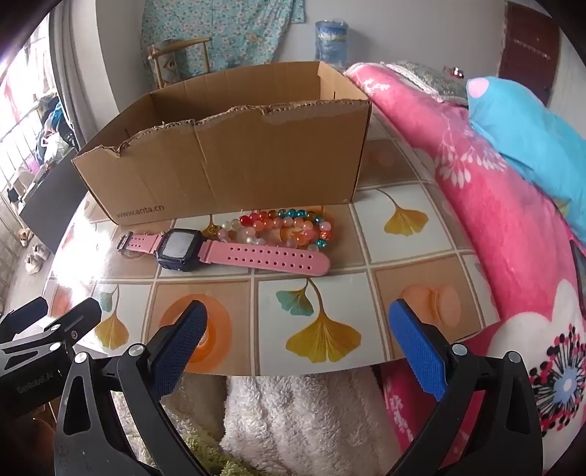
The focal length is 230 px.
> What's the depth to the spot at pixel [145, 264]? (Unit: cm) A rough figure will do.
20cm.
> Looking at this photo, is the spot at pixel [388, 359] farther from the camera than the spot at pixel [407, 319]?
Yes.
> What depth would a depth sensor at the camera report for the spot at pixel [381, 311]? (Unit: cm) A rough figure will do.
16cm.
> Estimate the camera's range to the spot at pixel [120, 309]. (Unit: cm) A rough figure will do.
17cm.
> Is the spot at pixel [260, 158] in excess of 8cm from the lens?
Yes.
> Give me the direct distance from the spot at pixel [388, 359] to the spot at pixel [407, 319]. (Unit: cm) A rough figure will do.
7cm.
